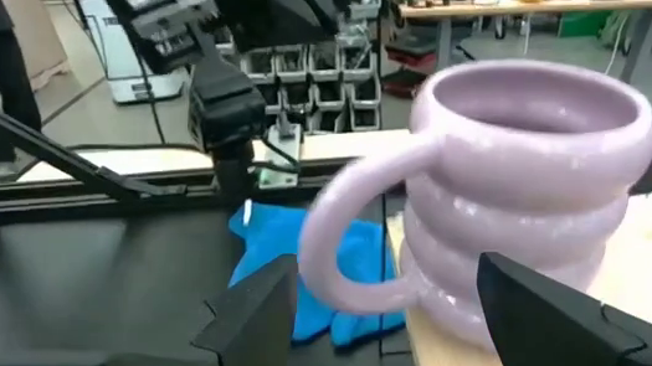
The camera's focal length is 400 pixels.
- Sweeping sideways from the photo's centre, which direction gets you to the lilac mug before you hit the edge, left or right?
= right
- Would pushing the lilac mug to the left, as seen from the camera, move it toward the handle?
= yes
